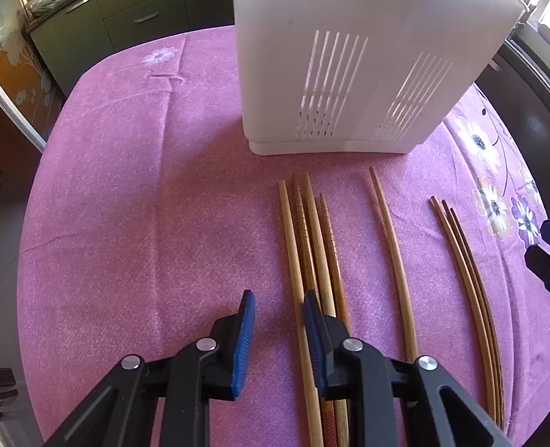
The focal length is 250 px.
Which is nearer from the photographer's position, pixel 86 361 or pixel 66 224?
pixel 86 361

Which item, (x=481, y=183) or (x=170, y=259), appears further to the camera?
(x=481, y=183)

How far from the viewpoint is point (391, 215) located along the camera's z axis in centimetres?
15.5

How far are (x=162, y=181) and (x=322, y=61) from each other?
0.12 metres

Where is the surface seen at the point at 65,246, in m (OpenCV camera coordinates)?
(-0.155, 0.014, 0.134)

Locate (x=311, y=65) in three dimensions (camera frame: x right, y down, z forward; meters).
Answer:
(0.016, -0.071, 0.094)

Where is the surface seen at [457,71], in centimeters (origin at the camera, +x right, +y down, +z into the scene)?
(9.8, -8.5, 8.7)

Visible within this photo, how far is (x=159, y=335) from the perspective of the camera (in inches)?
4.73

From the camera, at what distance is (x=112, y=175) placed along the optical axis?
0.513 ft

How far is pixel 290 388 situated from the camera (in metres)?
0.11

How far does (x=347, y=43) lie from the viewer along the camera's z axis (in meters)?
0.08

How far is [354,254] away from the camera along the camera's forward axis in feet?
0.47

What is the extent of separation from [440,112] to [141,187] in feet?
0.68

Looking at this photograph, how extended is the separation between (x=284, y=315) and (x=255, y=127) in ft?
0.35

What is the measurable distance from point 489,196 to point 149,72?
36.7cm

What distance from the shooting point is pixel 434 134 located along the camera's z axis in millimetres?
190

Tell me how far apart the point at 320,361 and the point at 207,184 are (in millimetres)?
125

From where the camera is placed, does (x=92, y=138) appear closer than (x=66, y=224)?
No

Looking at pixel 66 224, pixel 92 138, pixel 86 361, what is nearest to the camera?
pixel 86 361

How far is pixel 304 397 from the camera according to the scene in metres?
0.11

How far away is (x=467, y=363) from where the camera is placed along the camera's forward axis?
11.7cm

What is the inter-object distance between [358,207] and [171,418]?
0.15 meters

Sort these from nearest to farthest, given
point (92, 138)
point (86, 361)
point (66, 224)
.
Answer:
point (86, 361) < point (66, 224) < point (92, 138)
